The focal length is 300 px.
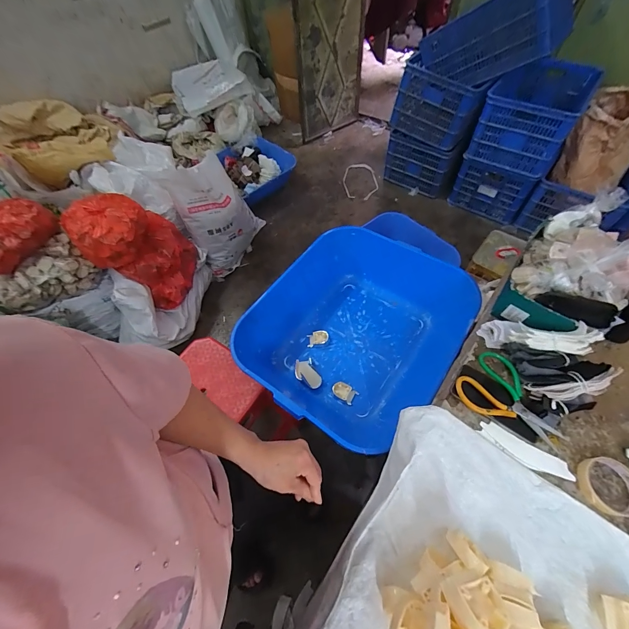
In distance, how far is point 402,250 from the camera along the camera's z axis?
97.0 centimetres

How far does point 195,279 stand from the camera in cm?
156.8

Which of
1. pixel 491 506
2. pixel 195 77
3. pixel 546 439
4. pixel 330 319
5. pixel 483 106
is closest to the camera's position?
pixel 491 506

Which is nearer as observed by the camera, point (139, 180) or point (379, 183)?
point (139, 180)

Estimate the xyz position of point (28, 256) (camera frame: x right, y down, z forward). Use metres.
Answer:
(-1.076, -0.217, 1.129)

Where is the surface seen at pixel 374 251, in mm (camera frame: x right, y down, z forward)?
(202, -210, 1009)

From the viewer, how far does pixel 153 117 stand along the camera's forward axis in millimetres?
2099

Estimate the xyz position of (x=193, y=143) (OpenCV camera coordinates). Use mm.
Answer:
(-822, -1161, 2035)

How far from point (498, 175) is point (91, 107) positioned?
2502 mm

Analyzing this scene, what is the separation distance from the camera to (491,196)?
5.966 feet

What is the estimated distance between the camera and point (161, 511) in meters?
0.209

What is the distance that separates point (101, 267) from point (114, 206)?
25.3cm

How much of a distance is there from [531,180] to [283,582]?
216.5 centimetres

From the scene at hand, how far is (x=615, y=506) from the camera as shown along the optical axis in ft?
1.633

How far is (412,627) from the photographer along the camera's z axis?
36.8cm

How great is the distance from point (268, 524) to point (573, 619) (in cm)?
91.3

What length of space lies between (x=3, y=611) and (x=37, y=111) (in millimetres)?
2373

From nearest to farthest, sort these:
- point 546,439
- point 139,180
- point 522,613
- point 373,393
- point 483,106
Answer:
point 522,613, point 546,439, point 373,393, point 139,180, point 483,106

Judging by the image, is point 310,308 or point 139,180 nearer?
point 310,308

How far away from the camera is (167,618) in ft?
0.652

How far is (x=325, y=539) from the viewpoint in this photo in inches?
41.50

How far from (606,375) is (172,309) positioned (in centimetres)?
150.0
